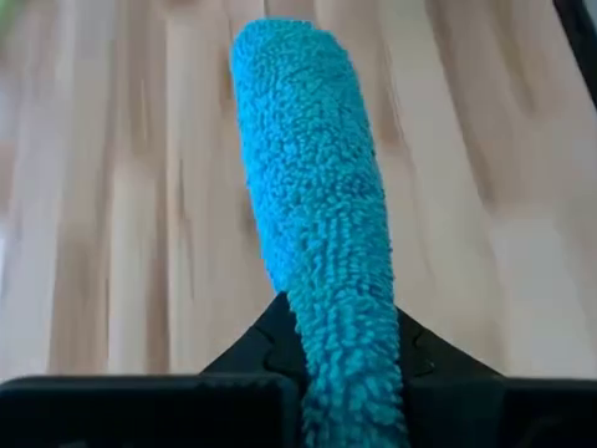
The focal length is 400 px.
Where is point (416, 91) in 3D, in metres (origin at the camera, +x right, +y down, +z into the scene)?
(0.082, -0.092, 0.280)

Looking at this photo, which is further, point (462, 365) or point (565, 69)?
point (565, 69)

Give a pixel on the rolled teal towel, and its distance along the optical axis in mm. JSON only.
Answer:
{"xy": [343, 355], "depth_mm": 63}

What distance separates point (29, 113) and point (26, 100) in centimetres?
1.4

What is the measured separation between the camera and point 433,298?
0.24 metres

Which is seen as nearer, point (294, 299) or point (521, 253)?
point (294, 299)

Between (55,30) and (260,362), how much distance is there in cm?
38.7

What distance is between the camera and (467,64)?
281mm

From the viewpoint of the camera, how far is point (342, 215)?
8.0 cm

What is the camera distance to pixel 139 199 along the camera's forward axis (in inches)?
11.12

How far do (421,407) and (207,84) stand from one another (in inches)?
11.58

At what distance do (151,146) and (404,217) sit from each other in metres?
0.19

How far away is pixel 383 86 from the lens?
0.933ft

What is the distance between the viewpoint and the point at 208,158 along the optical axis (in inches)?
11.22

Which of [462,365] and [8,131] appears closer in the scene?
[462,365]

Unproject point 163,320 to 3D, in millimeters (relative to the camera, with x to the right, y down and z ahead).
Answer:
(-87, 62, 257)

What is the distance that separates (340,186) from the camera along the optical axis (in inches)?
3.27

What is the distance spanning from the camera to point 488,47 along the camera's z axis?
0.28 metres

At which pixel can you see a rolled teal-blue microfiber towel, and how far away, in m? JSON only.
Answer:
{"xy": [312, 187], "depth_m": 0.082}
